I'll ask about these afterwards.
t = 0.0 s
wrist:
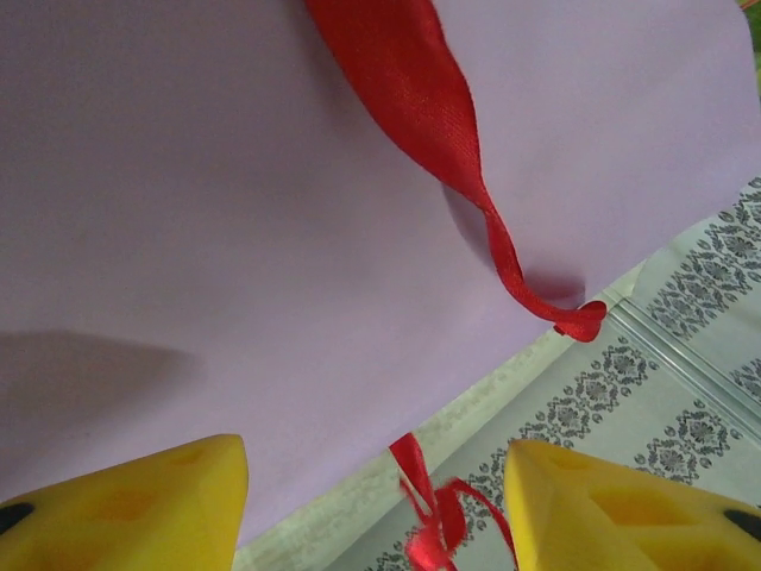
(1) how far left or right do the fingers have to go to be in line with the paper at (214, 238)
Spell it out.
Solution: Left by three centimetres.
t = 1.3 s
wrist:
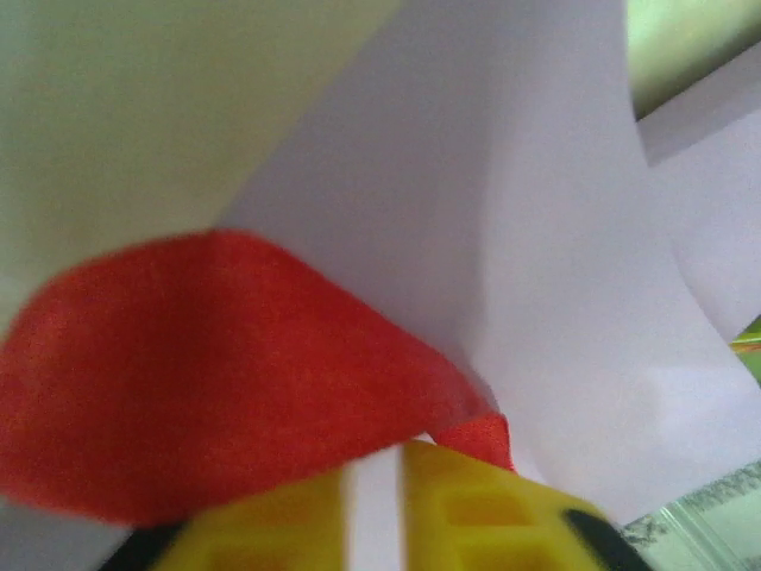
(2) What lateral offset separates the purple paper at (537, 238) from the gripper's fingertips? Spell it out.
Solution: Right by three centimetres.
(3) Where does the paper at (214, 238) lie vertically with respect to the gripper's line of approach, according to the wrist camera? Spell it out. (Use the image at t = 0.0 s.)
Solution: Up by four centimetres.
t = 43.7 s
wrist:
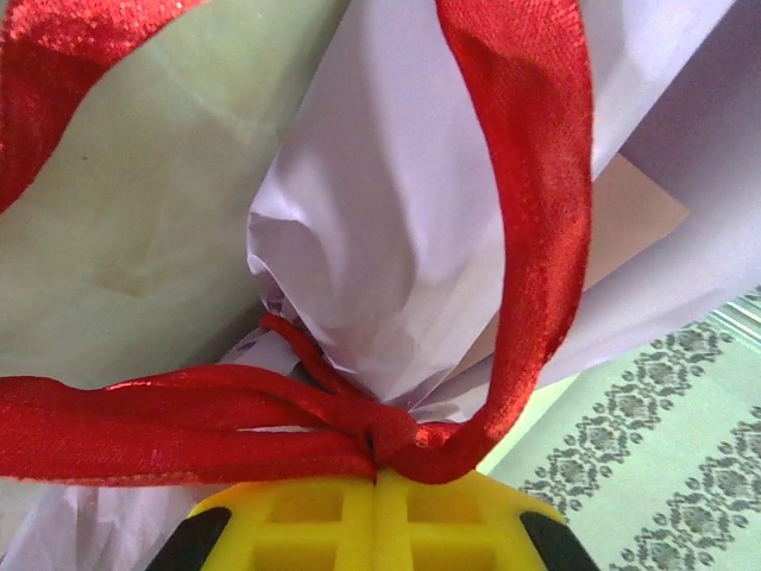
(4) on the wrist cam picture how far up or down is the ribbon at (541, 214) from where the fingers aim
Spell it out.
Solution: Up by five centimetres.
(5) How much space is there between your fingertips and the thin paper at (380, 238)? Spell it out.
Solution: Five centimetres.
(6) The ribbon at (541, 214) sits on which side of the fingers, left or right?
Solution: Right.
